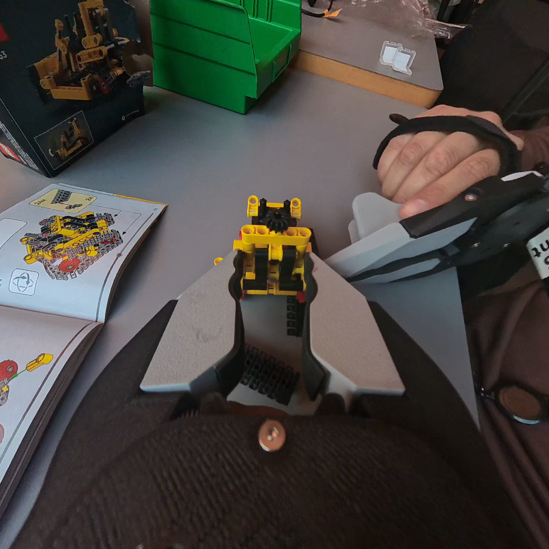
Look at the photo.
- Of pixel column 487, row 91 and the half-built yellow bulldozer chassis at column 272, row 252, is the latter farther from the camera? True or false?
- false
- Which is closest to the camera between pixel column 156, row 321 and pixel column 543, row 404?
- pixel column 156, row 321
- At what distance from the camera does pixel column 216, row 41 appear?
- approx. 25.5 cm
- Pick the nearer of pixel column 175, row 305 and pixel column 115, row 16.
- pixel column 175, row 305
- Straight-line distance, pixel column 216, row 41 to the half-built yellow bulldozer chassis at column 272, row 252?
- approx. 28.0 cm
